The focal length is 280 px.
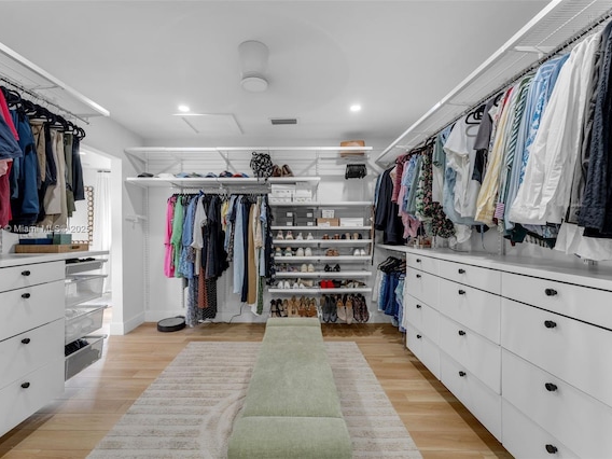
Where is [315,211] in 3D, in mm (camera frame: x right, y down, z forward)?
(114, -234, 3713)

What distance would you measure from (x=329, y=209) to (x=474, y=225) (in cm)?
183

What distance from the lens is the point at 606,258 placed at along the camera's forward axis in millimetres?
1127

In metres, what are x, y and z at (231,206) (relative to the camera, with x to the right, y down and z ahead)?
(-0.90, -0.28, 3.37)

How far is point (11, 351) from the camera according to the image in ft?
5.11

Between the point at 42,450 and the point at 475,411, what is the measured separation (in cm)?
254

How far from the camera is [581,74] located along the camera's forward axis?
1.14 meters

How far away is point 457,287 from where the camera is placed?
1.94 m

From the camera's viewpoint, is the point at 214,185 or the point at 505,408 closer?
the point at 505,408

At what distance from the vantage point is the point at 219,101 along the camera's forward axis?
2.77 meters

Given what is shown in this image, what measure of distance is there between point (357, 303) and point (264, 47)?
290 centimetres

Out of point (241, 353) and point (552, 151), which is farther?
point (241, 353)

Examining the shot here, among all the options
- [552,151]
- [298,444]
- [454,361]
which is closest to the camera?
[298,444]

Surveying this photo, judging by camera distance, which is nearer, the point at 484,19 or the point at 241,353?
the point at 484,19

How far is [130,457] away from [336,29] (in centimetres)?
279

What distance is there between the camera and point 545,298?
128cm

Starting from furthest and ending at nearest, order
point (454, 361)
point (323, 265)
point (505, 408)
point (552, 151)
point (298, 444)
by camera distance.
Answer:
1. point (323, 265)
2. point (454, 361)
3. point (505, 408)
4. point (552, 151)
5. point (298, 444)

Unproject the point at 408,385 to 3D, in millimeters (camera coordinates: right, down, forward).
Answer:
(823, 1251, 2299)

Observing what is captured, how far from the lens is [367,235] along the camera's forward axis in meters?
3.68

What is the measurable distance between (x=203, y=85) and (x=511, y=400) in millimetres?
3040

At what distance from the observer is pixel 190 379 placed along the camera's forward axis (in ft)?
7.62

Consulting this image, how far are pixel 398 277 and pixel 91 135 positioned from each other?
11.9 ft

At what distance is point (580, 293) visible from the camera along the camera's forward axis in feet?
3.71
